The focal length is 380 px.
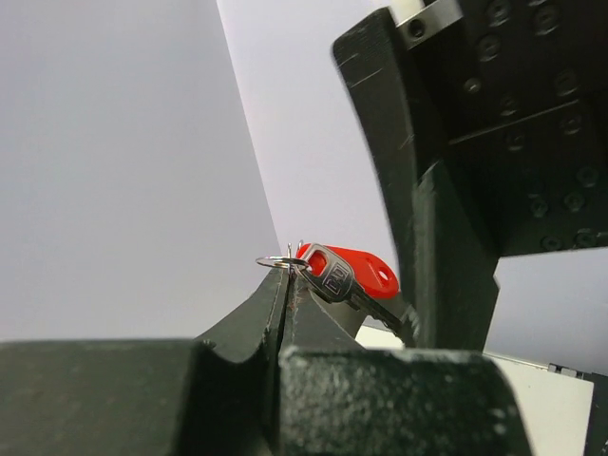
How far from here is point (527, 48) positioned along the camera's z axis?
0.103 m

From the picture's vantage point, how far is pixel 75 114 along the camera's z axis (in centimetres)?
64.4

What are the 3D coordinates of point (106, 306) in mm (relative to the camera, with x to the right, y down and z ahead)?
(-371, 141, 705)

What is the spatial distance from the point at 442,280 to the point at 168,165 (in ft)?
2.488

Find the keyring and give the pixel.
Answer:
[282, 261]

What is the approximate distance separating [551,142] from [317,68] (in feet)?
2.398

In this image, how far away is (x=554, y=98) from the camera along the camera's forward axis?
0.346 feet

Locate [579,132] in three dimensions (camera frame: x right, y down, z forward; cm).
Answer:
(7.9, -2.8, 10.5)

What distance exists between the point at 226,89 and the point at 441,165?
2.827 feet

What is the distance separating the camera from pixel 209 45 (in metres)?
0.847

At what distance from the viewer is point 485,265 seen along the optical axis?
130 mm

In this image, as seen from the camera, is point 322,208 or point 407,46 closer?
point 407,46

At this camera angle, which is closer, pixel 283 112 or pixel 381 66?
pixel 381 66

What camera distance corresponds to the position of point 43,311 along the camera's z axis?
626 mm

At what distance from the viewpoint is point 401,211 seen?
0.426ft

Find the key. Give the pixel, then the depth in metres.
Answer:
[361, 269], 0.150 metres

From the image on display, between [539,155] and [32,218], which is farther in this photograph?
[32,218]

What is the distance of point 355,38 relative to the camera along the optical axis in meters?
0.124

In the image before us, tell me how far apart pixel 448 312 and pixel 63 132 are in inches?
28.14
